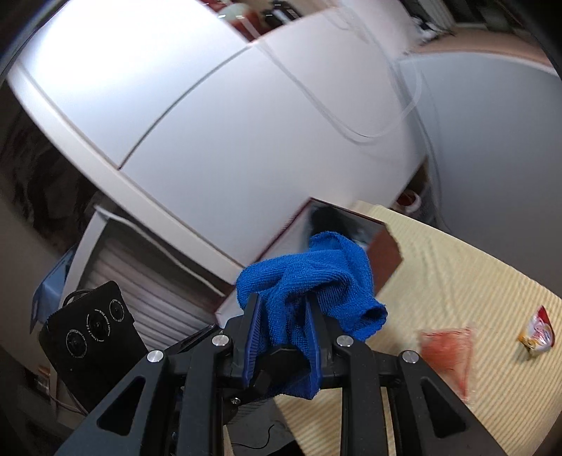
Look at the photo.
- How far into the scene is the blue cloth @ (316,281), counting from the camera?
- 11cm
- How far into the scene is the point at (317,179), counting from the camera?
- 42cm
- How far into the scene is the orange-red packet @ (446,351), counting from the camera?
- 16cm
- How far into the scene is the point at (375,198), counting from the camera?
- 50cm
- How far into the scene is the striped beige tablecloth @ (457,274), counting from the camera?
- 24cm
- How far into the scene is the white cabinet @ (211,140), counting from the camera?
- 31cm
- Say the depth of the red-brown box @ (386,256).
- 28cm
